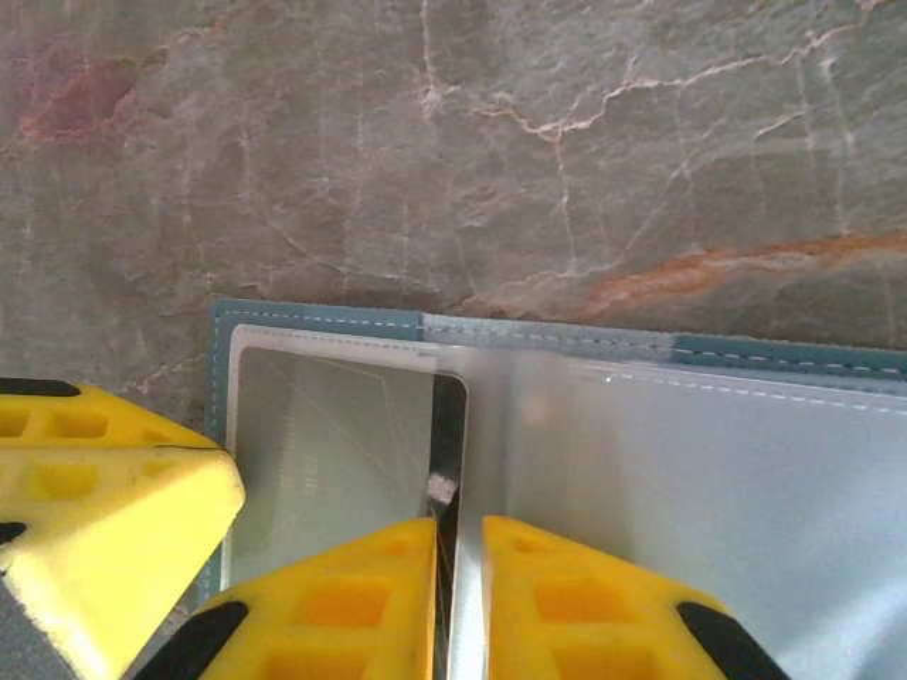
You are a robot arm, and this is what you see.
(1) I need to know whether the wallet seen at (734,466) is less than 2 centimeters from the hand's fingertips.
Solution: no
